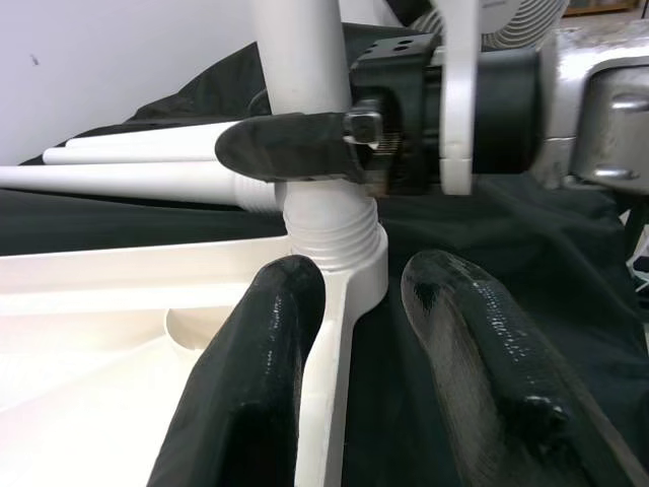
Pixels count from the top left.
need distance the threaded collar at (331, 229) to the surface at (449, 26)
Report lengths in millimeters. -> ~99 millimeters
What's the range from the camera to the surface at (182, 90)? Report lengths in millimeters. -> ~587 millimeters
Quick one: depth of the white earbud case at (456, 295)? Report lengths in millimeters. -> I can't tell, because I don't see any white earbud case.
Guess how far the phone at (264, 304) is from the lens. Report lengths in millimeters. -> I don't see the phone anywhere in the frame.
Tell me how far it is between the surface at (629, 132) and the surface at (56, 265). Report lengths in millimeters. -> ~260 millimeters
